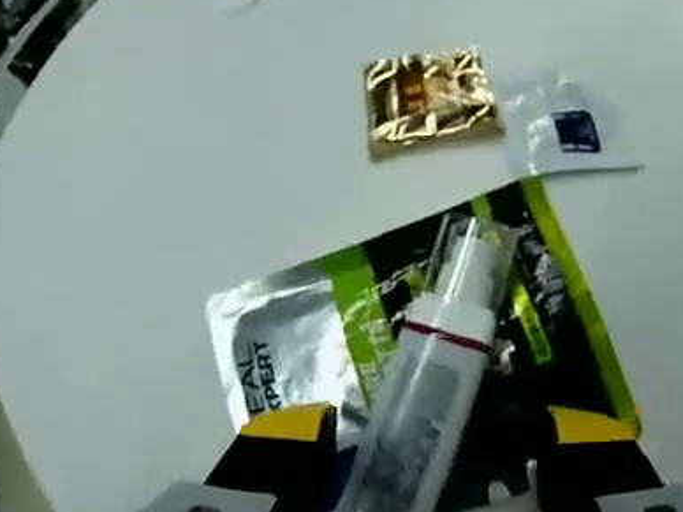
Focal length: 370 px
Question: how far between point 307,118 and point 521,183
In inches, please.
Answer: 4.6in

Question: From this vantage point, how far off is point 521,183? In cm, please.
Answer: 14.1cm

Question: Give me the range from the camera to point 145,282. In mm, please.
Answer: 197mm

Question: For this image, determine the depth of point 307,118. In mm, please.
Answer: 191mm

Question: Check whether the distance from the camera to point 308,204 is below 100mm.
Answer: No

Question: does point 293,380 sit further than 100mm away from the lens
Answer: Yes

